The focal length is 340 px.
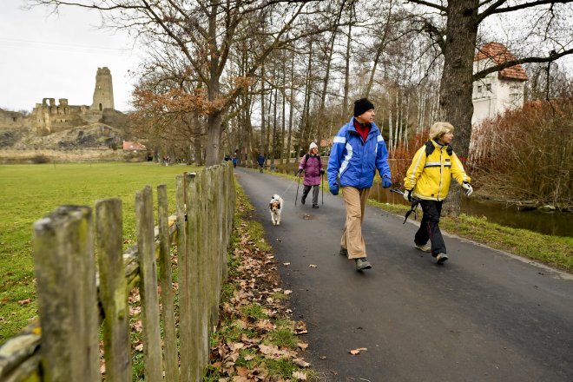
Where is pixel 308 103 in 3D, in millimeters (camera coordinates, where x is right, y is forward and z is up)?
(2221, 34406, 8753)

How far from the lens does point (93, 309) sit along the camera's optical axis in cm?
105

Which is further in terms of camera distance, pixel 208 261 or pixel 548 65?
pixel 548 65

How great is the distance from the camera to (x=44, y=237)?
2.68 ft

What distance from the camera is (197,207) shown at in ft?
7.88

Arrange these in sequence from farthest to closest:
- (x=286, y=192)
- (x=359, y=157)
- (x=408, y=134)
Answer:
1. (x=408, y=134)
2. (x=286, y=192)
3. (x=359, y=157)

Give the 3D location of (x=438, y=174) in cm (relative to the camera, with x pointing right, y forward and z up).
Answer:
(240, 541, 25)

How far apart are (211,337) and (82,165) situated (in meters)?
65.4

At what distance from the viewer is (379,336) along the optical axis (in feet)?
10.9

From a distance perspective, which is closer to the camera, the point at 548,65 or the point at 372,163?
the point at 372,163

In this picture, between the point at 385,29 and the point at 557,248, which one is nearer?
the point at 557,248

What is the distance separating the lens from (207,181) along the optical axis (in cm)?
284

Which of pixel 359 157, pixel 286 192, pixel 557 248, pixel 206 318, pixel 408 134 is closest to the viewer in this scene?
pixel 206 318

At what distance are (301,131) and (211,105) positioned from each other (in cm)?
2312

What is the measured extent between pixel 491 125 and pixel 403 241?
15498 millimetres

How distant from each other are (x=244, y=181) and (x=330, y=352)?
19.3 meters

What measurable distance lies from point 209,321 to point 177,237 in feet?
4.45

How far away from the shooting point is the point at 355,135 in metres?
5.02

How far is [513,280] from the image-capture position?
477cm

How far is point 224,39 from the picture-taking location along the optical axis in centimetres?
1491

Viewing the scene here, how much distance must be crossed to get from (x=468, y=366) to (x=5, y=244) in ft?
27.0

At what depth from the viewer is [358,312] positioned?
3.80 meters

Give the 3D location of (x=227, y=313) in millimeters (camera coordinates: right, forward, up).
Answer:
(-646, 3781, -1354)
